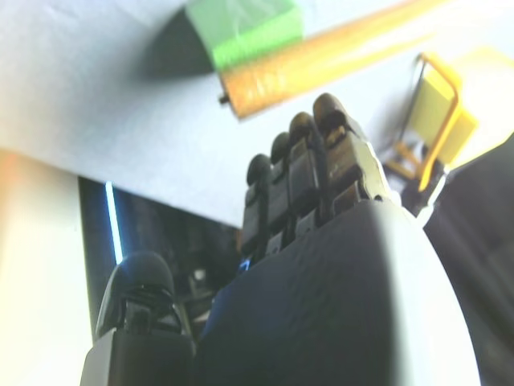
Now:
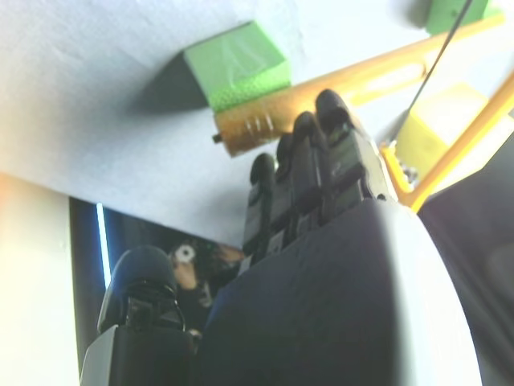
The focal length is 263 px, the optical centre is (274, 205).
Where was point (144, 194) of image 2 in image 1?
[151, 170]
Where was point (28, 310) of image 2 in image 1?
[44, 291]
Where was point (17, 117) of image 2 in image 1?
[13, 86]
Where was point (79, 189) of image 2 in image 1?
[85, 165]
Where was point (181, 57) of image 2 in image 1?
[182, 13]
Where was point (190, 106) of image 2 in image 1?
[195, 70]
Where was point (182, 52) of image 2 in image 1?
[184, 7]
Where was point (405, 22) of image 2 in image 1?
out of view
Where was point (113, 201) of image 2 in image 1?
[120, 180]
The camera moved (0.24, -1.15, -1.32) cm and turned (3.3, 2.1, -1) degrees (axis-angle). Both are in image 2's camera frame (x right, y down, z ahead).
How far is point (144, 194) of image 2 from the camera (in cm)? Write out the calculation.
Match in image 1: (151, 170)
Lens distortion: small
Without the rotation = (151, 170) rotated by (-3.3, -2.1, 1) degrees = (140, 183)
Parallax in y = 183 − 194 = -11 px
Pixels from centre = 183 − 205 = -22 px
Depth = (focal length × move down − pixels from centre × move ahead) / parallax = (263 × (-1.15) − (-22) × (-1.32)) / (-11) = (-302.45 − 29.04) / (-11) = -331.49 / (-11) = 30.1 cm
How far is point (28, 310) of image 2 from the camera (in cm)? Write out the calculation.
Match in image 1: (44, 291)
Lens distortion: too large to triangulate
Depth by eye ≈ 40.0 cm
